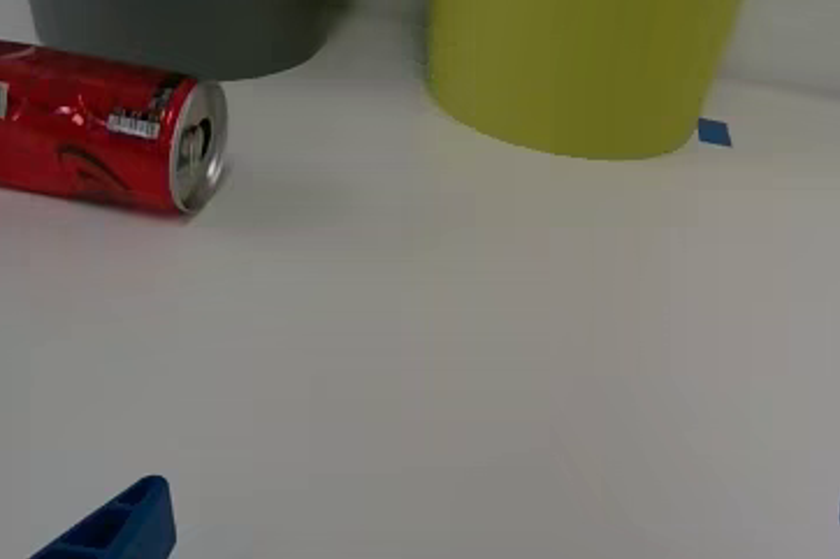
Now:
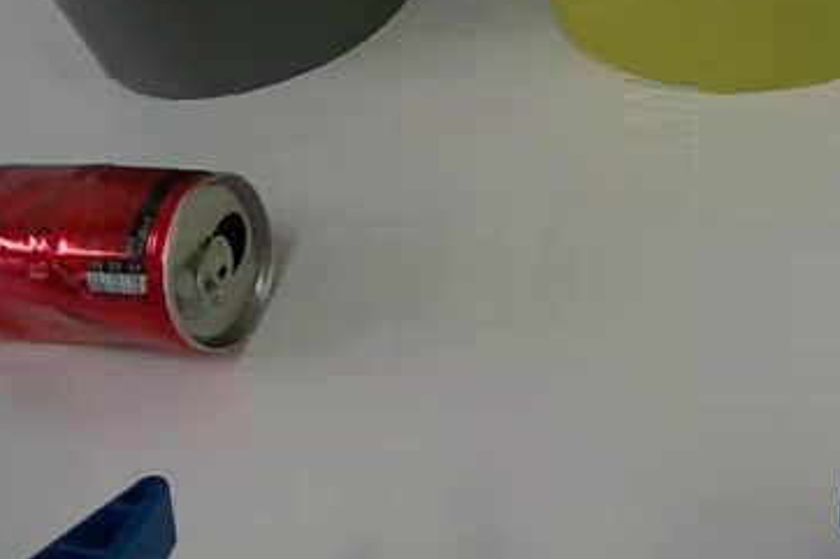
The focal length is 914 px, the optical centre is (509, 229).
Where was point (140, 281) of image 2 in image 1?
[154, 129]
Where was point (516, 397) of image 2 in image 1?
[410, 273]
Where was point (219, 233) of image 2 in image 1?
[200, 126]
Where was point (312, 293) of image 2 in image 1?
[246, 199]
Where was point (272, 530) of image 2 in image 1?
[228, 313]
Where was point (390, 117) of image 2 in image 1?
[302, 118]
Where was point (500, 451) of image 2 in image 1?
[400, 296]
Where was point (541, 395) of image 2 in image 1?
[428, 275]
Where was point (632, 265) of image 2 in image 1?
[488, 224]
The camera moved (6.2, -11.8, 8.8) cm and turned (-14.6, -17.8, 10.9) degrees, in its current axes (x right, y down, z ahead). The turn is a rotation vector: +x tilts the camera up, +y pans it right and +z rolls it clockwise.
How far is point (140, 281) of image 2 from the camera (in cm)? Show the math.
Match in image 1: (154, 129)
Lens distortion: small
Corrected for the turn = (154, 129) rotated by (14.6, 17.8, -10.9) degrees = (410, -60)
Disparity in y = -60 - 281 = -341 px
Pixels from centre = -60 - 229 = -289 px
Depth = (focal length * move down - pixels from centre * move ahead) / disparity = (914 * (-11.8) - (-289) * 8.8) / (-341) = (-10785.2 - (-2543.2)) / (-341) = -8242 / (-341) = 24.2 cm
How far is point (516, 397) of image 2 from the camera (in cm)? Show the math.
Match in image 1: (410, 273)
Lens distortion: small
Corrected for the turn = (410, 273) rotated by (14.6, 17.8, -10.9) degrees = (685, 26)
Disparity in y = 26 - 397 = -371 px
Pixels from centre = 26 - 229 = -203 px
Depth = (focal length * move down - pixels from centre * move ahead) / disparity = (914 * (-11.8) - (-203) * 8.8) / (-371) = (-10785.2 - (-1786.4)) / (-371) = -8998.8 / (-371) = 24.3 cm
